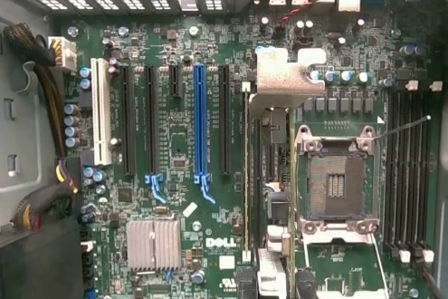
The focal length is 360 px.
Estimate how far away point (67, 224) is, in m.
0.269
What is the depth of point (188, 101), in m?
0.301
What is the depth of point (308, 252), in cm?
31.5
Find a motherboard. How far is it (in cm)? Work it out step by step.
Location: (196, 182)
Edges: (82, 178), (437, 149)
Span in pixels = sqrt((437 - 82)^2 + (178 - 149)^2) = 356 px
Actual span: about 30.6 cm
Distance = focal length * actual span / span in pixels = 360 * 30.6 / 356 = 30.9 cm
